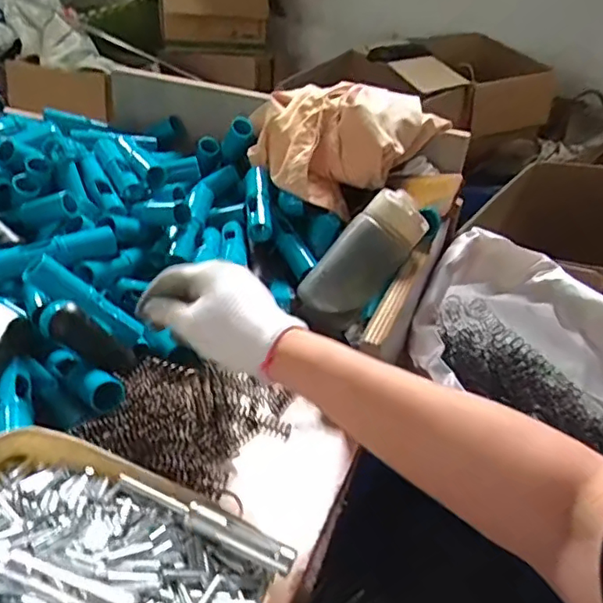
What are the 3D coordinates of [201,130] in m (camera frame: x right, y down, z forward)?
(-0.175, -0.298, 0.983)

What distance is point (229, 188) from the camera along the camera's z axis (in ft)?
2.654

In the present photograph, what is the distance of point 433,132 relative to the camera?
815 mm

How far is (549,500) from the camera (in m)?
0.325

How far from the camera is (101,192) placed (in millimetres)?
730

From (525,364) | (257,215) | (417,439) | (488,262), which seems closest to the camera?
(417,439)

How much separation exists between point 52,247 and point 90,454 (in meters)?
0.265

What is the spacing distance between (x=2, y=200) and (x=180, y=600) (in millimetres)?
543

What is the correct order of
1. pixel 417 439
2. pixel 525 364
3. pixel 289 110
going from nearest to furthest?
pixel 417 439 → pixel 289 110 → pixel 525 364

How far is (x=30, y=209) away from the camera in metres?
0.671

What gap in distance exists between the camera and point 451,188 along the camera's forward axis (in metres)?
0.737

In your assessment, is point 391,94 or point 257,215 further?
point 391,94

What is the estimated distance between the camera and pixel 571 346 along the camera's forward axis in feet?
2.976

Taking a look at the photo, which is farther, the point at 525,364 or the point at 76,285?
the point at 525,364

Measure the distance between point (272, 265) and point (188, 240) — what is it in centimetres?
10.9

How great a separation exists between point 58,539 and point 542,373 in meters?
0.894

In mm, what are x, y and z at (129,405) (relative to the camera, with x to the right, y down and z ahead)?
(-157, 95, 516)

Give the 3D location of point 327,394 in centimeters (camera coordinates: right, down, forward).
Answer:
(1.8, 6.4, 38.9)

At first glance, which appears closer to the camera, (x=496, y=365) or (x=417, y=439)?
(x=417, y=439)

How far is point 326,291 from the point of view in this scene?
63.4cm

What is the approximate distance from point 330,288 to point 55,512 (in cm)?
36.5

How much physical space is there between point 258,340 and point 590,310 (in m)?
0.603

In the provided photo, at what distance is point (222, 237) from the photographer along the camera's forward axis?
71.5 centimetres
